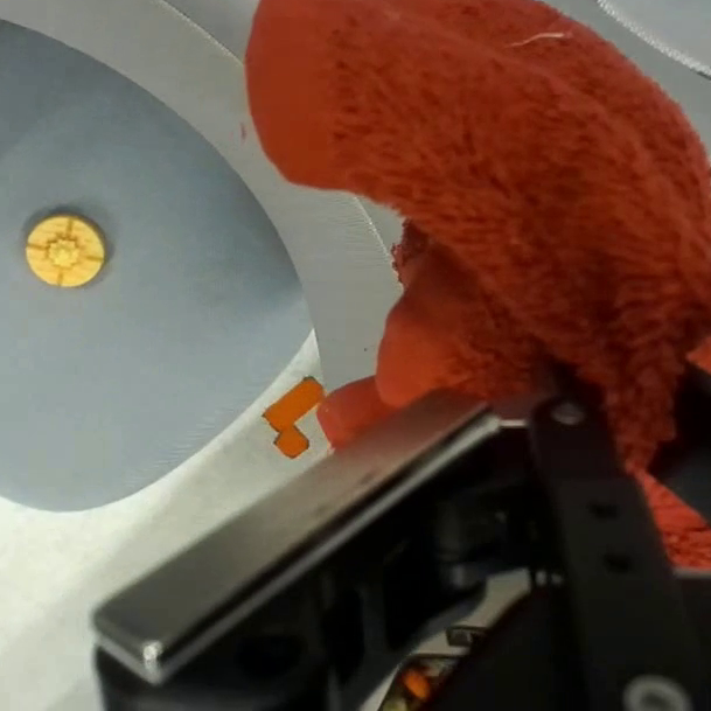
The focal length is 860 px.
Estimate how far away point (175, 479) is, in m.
1.427
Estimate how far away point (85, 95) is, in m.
0.822
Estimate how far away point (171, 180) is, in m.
0.856
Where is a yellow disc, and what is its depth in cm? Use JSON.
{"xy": [65, 242], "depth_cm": 83.2}
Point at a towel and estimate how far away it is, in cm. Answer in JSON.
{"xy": [543, 146], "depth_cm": 14.8}
